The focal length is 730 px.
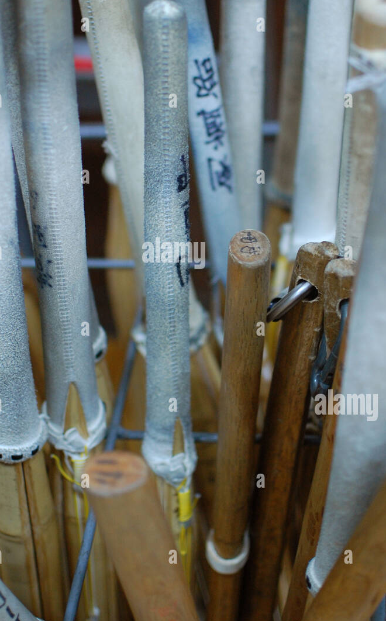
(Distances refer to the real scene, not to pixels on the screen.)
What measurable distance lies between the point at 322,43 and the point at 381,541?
0.44 metres

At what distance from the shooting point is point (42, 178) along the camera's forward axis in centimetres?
49

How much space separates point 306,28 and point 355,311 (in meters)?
0.44

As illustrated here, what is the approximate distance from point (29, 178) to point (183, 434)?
25 cm

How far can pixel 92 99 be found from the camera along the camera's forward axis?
3.67 ft

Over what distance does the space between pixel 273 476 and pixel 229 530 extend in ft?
0.19

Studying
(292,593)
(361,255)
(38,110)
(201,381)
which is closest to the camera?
(361,255)

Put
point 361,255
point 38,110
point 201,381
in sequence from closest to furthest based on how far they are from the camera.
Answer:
point 361,255, point 38,110, point 201,381

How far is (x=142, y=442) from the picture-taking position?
65cm

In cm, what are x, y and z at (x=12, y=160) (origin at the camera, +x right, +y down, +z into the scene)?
(-11, -10, 46)

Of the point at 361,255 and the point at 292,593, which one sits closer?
the point at 361,255

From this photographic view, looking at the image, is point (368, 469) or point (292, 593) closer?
point (368, 469)

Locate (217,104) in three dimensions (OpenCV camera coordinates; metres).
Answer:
(0.02, -0.19, 0.67)

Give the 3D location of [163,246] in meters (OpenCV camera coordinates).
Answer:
(-0.02, -0.05, 0.54)

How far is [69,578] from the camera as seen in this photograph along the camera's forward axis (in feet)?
2.25

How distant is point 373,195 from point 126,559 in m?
0.25

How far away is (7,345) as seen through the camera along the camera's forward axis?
53 cm

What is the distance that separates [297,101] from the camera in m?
0.80

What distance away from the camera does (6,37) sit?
464mm

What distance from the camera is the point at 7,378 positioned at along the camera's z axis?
0.54m

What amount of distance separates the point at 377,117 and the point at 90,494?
0.26m

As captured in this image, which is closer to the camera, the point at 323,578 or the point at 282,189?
the point at 323,578

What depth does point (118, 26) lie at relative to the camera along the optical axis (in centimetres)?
56
